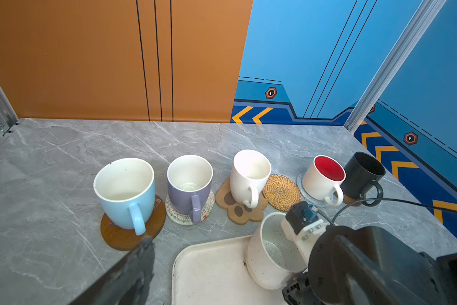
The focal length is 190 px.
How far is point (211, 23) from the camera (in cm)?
49.4
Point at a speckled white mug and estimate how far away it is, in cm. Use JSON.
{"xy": [266, 268], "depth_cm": 28.4}
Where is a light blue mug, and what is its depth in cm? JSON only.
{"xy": [124, 182], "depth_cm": 34.2}
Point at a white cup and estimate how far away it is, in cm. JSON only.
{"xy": [251, 167], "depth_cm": 44.2}
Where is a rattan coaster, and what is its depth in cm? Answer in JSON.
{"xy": [281, 191], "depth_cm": 49.7}
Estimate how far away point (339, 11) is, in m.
0.569
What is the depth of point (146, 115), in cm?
60.4
